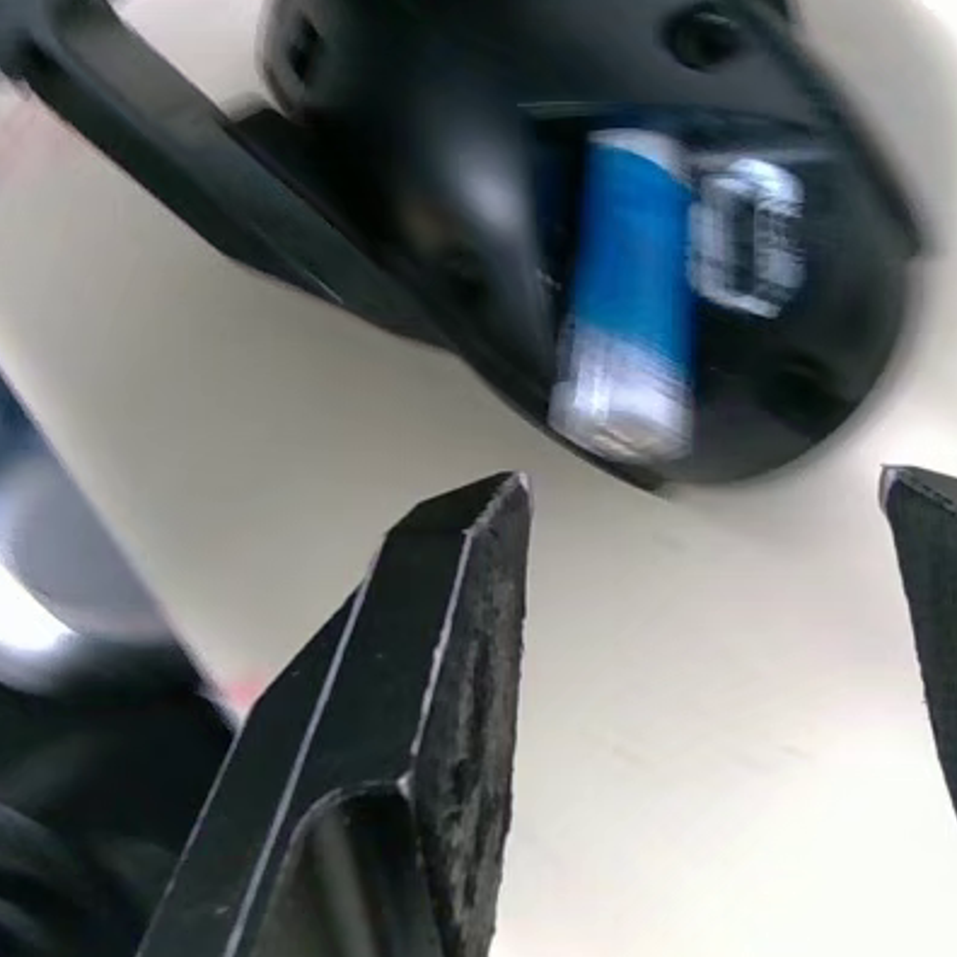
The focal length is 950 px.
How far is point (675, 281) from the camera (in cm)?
11.8
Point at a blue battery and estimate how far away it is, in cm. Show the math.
Position in the image: (622, 402)
Opposite edges: (622, 131), (622, 460)
Size in pixels = 460 − 131 = 329 px
True size ≈ 4.2 cm
Depth = focal length × true size ÷ size in pixels = 950 × 4.2 ÷ 329 = 12.1 cm
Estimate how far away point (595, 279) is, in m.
0.118
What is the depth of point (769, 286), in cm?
11.8
